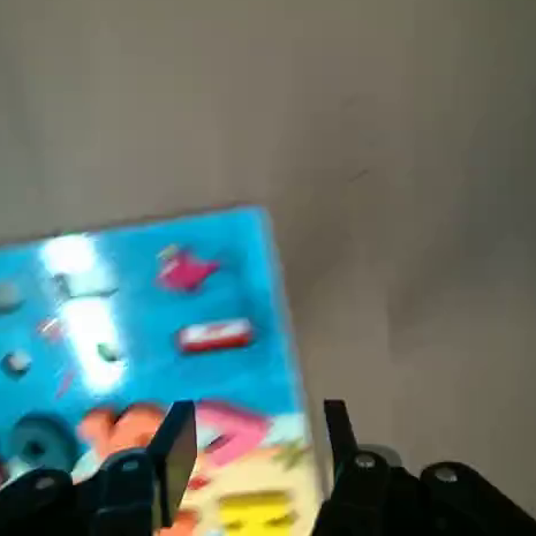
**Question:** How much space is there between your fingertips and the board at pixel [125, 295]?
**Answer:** 79 millimeters

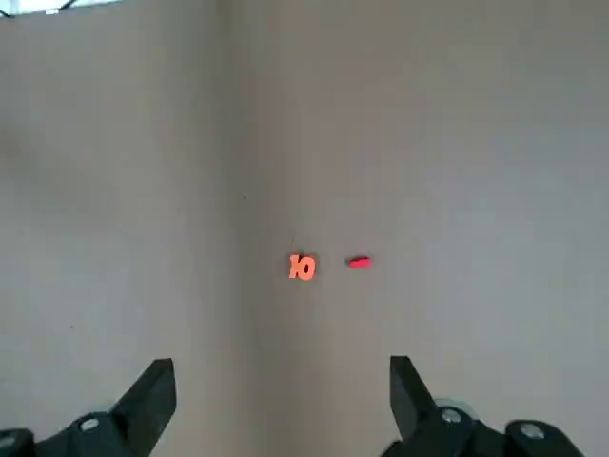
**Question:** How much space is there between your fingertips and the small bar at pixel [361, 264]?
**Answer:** 431 millimeters

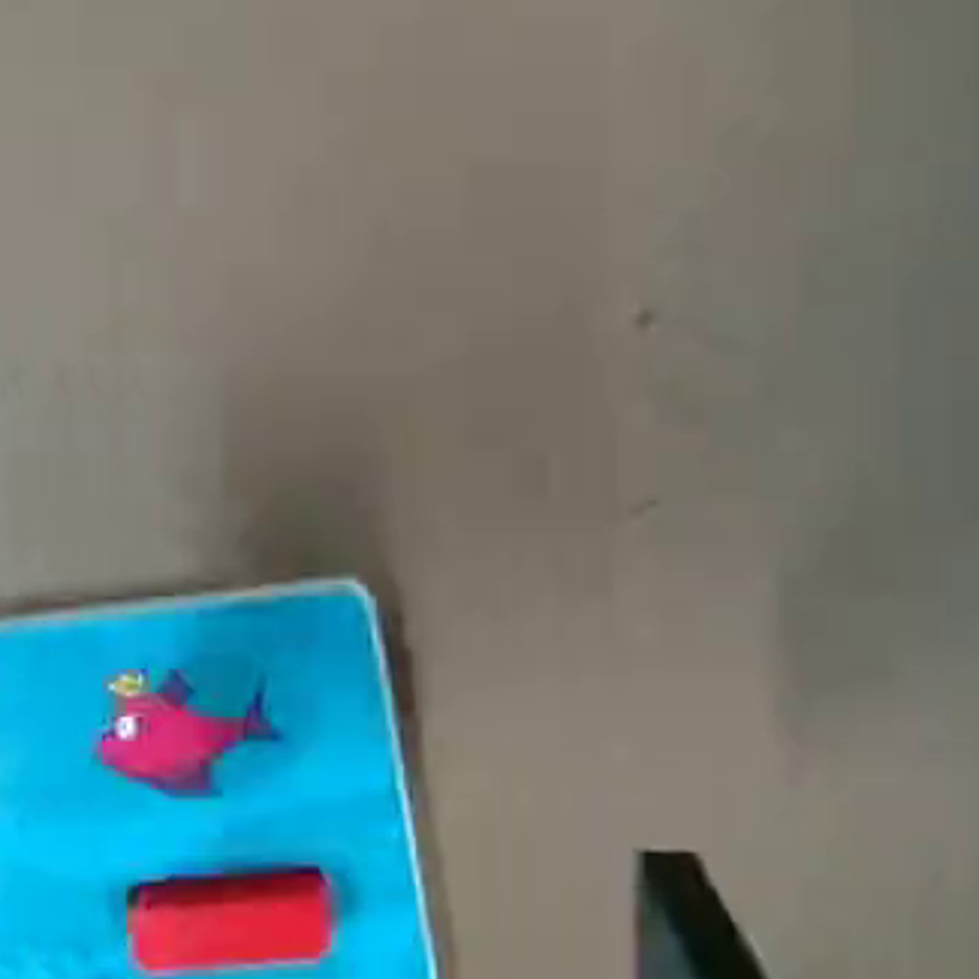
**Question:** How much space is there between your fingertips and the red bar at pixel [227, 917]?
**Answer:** 37 millimeters

